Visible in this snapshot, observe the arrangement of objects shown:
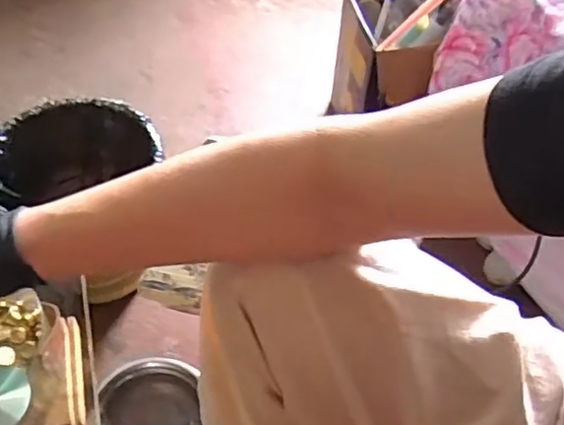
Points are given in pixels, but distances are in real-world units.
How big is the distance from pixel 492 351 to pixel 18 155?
0.78m

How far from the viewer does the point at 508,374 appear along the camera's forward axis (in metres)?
0.46

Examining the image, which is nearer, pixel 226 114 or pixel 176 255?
pixel 176 255

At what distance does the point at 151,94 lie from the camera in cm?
147.7

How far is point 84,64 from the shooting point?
1.47 m

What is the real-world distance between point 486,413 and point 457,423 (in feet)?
0.08

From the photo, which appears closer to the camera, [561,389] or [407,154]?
[407,154]

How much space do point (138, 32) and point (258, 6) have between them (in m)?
0.32

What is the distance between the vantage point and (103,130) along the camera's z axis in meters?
0.99

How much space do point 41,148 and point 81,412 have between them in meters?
0.47

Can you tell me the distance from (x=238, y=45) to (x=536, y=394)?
127.1 centimetres

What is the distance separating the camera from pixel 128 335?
0.99 metres

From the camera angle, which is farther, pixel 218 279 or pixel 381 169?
pixel 218 279

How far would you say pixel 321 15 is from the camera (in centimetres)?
157.5

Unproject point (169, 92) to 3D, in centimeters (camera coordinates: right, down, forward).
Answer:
(-27.2, -28.7, 148.3)

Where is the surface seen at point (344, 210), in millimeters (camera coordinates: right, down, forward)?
(39, -1, 392)

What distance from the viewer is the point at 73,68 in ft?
4.77

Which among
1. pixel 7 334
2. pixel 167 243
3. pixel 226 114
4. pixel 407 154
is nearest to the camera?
pixel 407 154

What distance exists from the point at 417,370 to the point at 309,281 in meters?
0.11

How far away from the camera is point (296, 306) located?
44.5 cm

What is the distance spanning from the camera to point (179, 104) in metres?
1.48

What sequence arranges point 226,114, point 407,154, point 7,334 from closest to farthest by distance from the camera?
point 407,154, point 7,334, point 226,114

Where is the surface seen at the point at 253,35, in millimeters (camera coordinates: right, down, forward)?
(-74, -443, 1574)
